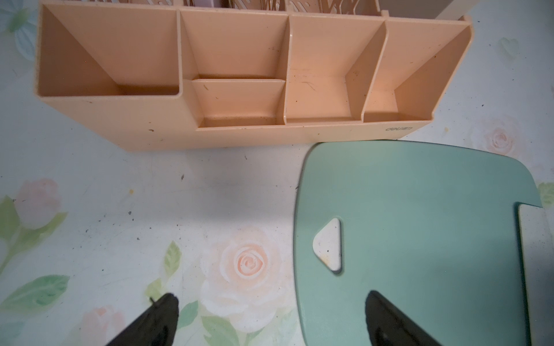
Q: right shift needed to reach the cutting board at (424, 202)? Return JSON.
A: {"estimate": true}
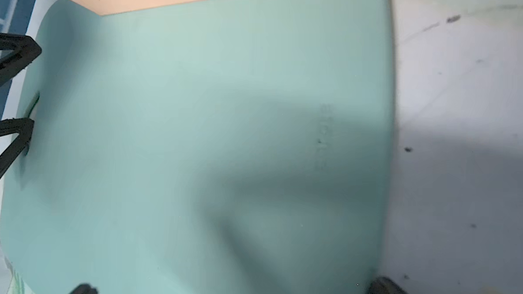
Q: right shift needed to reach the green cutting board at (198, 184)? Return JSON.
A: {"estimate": false}
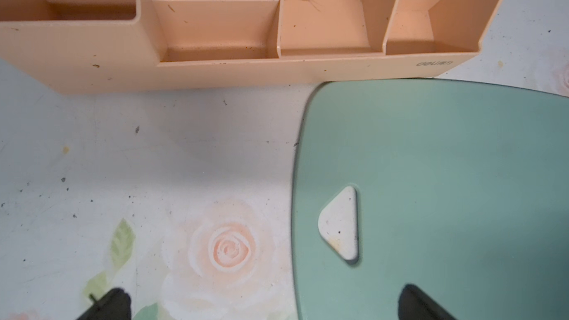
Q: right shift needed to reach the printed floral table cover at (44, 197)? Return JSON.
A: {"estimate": false}
